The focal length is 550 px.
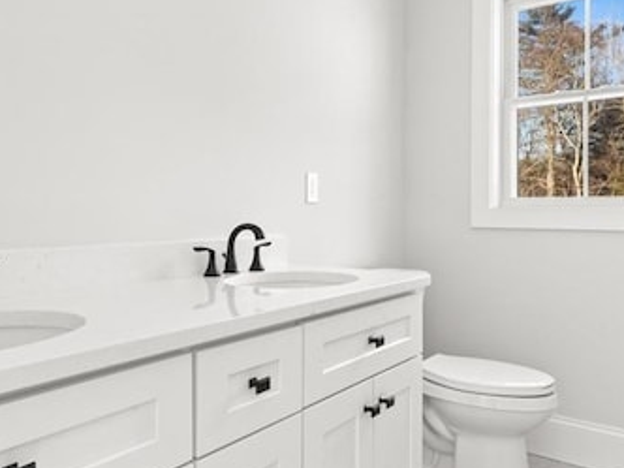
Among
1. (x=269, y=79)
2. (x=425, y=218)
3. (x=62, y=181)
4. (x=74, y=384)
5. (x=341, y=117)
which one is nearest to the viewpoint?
(x=74, y=384)

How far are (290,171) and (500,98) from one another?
48.6 inches

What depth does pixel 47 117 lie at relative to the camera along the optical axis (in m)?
1.28

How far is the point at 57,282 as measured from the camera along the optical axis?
127 centimetres

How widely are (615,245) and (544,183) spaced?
16.7 inches

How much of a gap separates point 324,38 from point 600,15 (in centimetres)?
126

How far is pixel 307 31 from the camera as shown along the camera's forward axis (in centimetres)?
213

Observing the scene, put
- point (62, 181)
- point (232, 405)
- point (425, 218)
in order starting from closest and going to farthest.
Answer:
point (232, 405)
point (62, 181)
point (425, 218)

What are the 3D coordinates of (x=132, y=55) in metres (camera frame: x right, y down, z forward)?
(-0.50, -0.49, 1.47)

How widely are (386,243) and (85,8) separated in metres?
1.76

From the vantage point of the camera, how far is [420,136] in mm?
2807

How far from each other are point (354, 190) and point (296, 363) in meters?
1.38

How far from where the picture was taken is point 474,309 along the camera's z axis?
2680 millimetres

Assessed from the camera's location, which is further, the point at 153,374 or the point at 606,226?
the point at 606,226

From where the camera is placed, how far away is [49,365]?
675mm

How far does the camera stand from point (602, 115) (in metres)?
2.48

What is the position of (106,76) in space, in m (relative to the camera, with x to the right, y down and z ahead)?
(-0.54, -0.42, 1.40)

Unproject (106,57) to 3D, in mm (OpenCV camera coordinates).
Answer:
(-544, -466, 1400)

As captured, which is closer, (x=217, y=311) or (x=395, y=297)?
(x=217, y=311)

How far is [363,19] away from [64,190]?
1685 mm

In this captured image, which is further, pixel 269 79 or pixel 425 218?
pixel 425 218

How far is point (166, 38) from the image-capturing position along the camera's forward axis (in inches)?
61.3

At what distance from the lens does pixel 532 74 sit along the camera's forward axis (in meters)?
2.64
